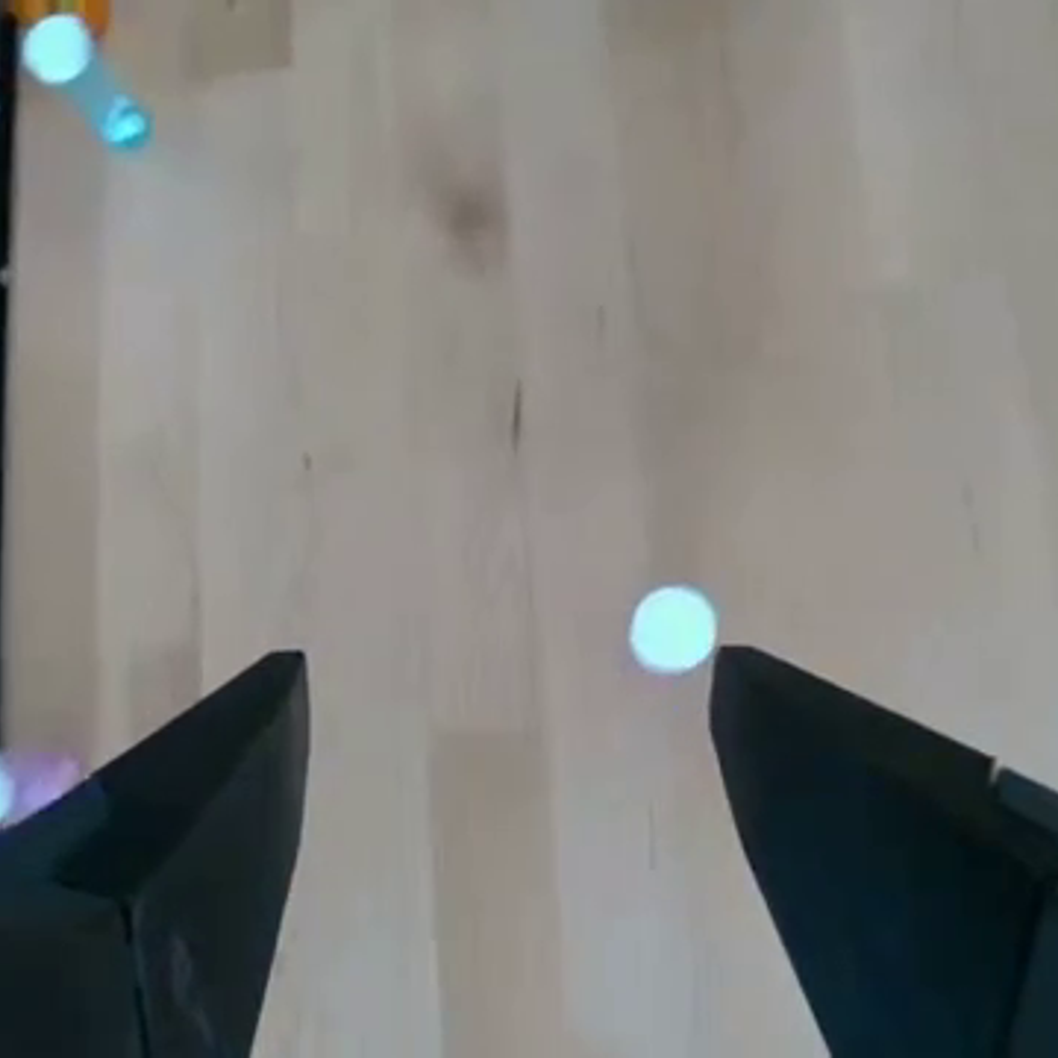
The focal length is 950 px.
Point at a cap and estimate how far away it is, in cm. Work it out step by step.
Position in the image: (677, 630)
Endpoints: (627, 630), (718, 630)
Apparent span = 718 - 627 = 91 px
Physical span ≈ 2.9 cm
Depth = focal length × physical span / apparent span = 950 × 2.9 / 91 = 30.3 cm
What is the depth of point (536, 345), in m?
0.390
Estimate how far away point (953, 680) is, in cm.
33.9
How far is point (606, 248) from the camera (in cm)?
39.0
